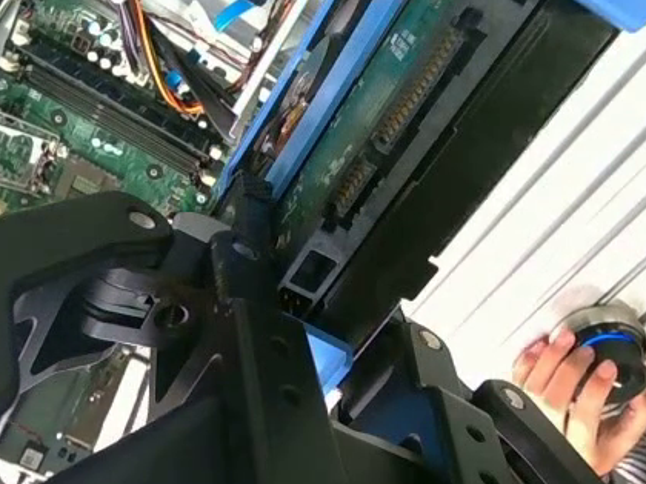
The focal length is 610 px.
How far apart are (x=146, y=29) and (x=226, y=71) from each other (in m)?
0.053

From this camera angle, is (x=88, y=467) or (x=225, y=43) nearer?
(x=88, y=467)

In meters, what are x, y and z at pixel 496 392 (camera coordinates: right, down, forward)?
(0.034, 0.030, 0.123)

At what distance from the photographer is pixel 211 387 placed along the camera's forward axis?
0.299 feet

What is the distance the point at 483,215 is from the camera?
47.2cm

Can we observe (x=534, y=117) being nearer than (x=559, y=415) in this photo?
Yes

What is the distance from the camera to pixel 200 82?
1.135 feet

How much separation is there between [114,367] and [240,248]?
16.09 inches

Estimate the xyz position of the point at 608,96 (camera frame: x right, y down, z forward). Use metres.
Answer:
(0.189, -0.097, 0.428)

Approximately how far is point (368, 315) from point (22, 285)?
70mm

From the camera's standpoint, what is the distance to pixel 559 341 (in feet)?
1.639

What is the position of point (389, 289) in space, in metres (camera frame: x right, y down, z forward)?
(0.013, 0.010, 0.125)

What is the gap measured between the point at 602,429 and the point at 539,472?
46.3 cm

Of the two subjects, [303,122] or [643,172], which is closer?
[303,122]

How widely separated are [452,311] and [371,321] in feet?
1.312

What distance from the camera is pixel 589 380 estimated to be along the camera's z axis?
1.587 feet

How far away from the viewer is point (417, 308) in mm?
513

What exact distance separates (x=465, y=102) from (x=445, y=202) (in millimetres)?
18

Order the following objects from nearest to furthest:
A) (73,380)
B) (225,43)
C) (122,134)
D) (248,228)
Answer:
(248,228)
(225,43)
(122,134)
(73,380)

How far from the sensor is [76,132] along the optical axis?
0.419 metres

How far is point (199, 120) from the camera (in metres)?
0.408

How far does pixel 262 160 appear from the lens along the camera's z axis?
19.0 centimetres

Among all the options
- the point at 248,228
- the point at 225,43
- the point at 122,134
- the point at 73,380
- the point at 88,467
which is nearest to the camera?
the point at 88,467
